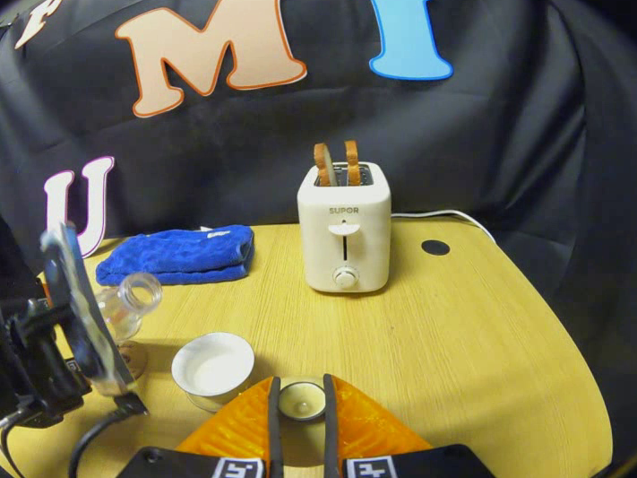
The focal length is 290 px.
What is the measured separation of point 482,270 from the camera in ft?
1.433

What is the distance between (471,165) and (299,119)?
36.9 centimetres

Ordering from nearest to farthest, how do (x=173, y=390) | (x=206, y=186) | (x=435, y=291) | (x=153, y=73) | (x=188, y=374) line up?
(x=188, y=374)
(x=173, y=390)
(x=435, y=291)
(x=153, y=73)
(x=206, y=186)

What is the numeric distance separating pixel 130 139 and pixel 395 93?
597 millimetres

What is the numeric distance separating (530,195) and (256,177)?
63.9 centimetres

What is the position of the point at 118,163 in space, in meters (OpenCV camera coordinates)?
(-0.497, -0.229, 0.575)

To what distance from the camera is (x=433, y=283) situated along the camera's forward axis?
16.49 inches

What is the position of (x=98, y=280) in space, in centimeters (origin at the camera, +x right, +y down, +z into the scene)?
(-45.9, 8.8, 46.7)

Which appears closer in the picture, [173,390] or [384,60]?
[173,390]

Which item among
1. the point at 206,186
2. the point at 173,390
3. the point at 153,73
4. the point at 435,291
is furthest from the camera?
the point at 206,186

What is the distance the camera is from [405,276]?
0.442 m

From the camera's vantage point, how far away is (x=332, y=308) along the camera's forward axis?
388mm

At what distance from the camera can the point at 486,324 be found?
1.058ft

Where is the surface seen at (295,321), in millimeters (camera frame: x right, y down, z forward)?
(-31, 125, 369)

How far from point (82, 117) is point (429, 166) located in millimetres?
832

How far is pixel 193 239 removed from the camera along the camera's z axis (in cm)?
59.6

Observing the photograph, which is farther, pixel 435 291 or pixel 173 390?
pixel 435 291

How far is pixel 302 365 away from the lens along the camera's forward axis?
0.297 m

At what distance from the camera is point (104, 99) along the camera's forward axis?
0.453 meters

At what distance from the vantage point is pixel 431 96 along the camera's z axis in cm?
47.2

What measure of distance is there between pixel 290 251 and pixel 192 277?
7.65 inches

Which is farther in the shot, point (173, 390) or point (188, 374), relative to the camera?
point (173, 390)

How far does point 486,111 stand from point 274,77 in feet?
1.408
